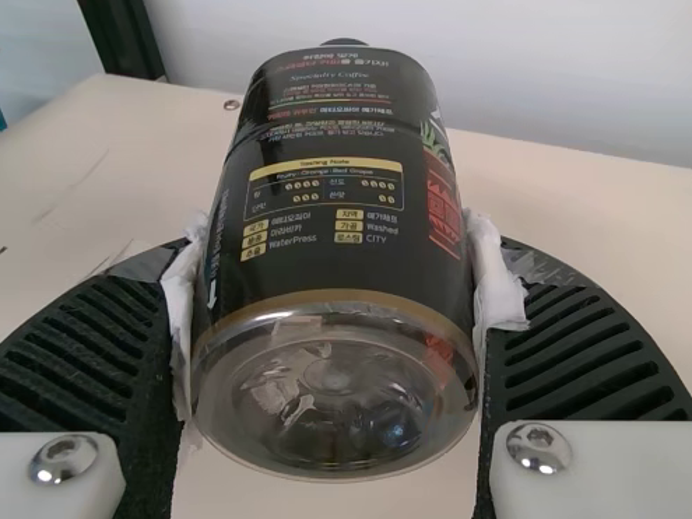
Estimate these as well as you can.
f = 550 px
What distance is the coffee bottle at (336,195) from the camera at (millimeters)? -> 103 millimetres or so.
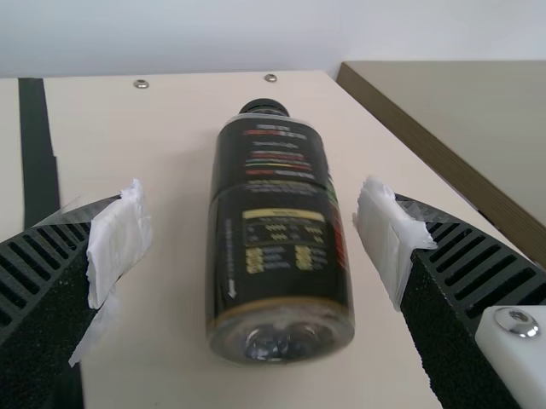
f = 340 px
What distance is the dark coffee bottle at (277,214) from the camera at (millimeters)? -> 128 millimetres or so.
